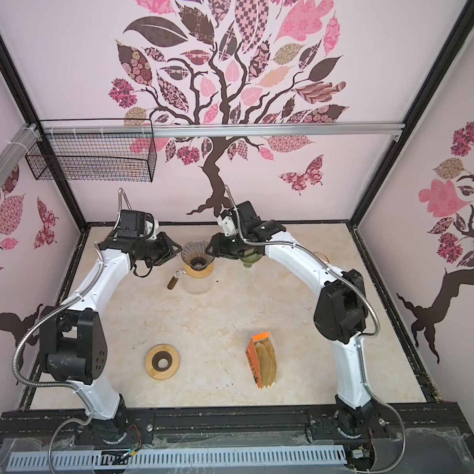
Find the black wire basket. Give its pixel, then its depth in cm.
(117, 158), 81.2 cm
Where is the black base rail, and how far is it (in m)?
(185, 427), 0.762 m
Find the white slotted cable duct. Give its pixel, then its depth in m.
(331, 454), 0.721 m
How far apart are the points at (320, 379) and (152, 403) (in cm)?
48.9
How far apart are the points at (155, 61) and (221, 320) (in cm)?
80.1
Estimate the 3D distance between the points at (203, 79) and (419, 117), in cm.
68.9
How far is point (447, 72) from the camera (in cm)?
80.2
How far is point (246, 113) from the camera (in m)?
0.93
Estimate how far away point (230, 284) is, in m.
1.04
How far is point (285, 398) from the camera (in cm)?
80.4
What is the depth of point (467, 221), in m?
0.75
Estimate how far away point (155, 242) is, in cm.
78.5
